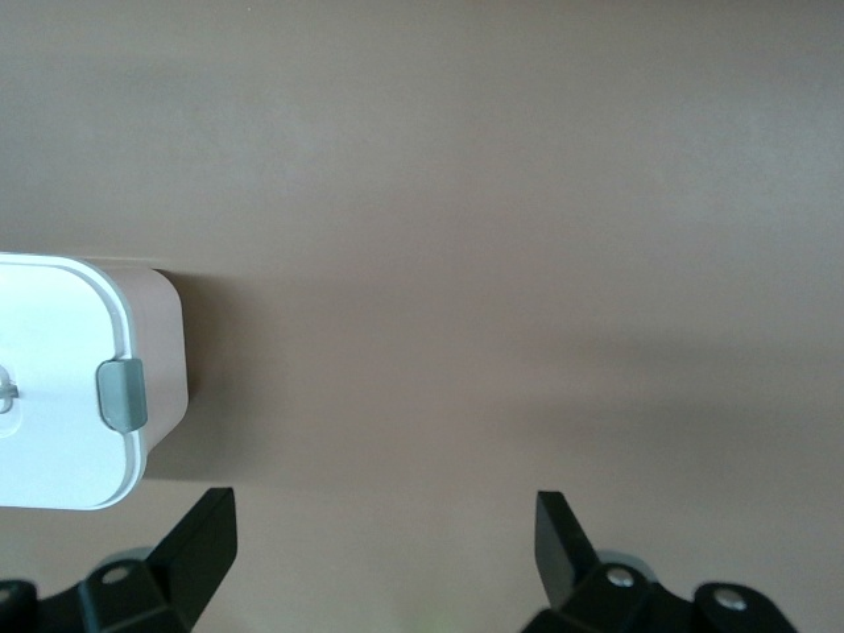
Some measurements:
Q: Which side of the fingers is the lid on, and how far over? Reply in plain English.
A: Looks like 0.294 m left.
Q: How deep is the lid relative to the fingertips, in the gripper's pointing direction? Reply in plain English.
A: The lid is 0.278 m ahead.
